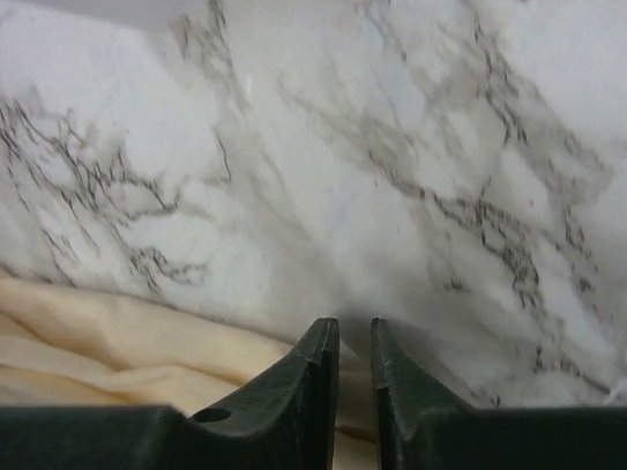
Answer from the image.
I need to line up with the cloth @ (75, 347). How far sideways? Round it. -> left by 5 in
